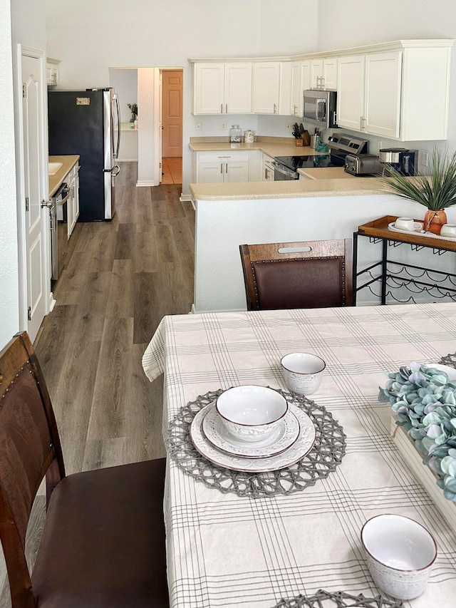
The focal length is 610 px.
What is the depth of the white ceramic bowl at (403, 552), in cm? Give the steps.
Opposite edges: (398, 515), (398, 599)
Physical size ≈ 13.4 cm
Size in the image = 599 - 515 = 84 px
Depth = focal length × physical size / size in the image = 610 × 13.4 / 84 = 97.3 cm
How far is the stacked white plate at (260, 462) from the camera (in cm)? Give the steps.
Opposite edges: (190, 436), (315, 438)
Physical size ≈ 26.3 cm
Size in the image = √((315 - 190)² + (438 - 436)²) = 125 px
Depth = focal length × physical size / size in the image = 610 × 26.3 / 125 = 128.3 cm
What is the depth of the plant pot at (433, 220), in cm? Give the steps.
Opposite edges: (437, 210), (437, 235)
Physical size ≈ 14.5 cm
Size in the image = 235 - 210 = 25 px
Depth = focal length × physical size / size in the image = 610 × 14.5 / 25 = 353.8 cm
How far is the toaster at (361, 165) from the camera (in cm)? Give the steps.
Opposite edges: (344, 167), (383, 166)
Physical size ≈ 32.9 cm
Size in the image = √((383 - 344)² + (167 - 166)²) = 39 px
Depth = focal length × physical size / size in the image = 610 × 32.9 / 39 = 514.6 cm
